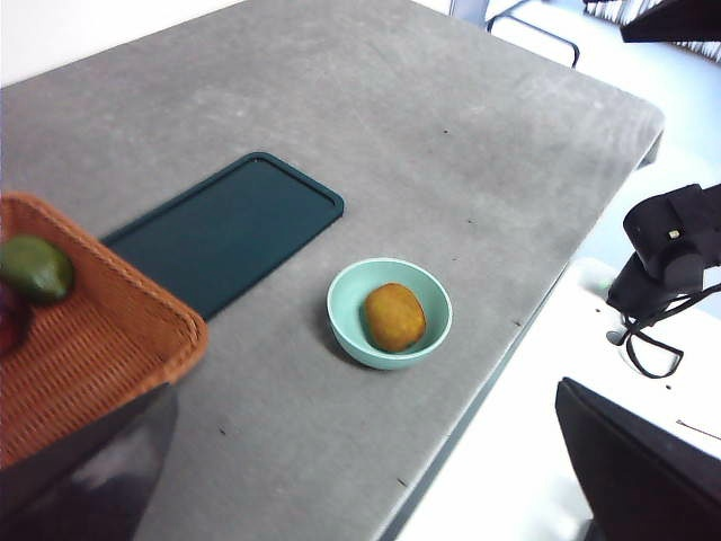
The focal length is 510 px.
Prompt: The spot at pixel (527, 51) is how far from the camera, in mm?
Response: Around 994 mm.

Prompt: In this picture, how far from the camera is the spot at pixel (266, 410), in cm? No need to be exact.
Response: 46 cm or so.

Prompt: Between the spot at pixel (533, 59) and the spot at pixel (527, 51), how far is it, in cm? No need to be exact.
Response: The distance is about 3 cm.

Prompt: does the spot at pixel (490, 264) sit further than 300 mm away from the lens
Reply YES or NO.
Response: YES

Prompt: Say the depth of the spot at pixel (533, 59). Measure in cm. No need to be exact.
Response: I'd estimate 98 cm.

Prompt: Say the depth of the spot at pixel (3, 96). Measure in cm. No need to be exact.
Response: 72 cm, roughly.

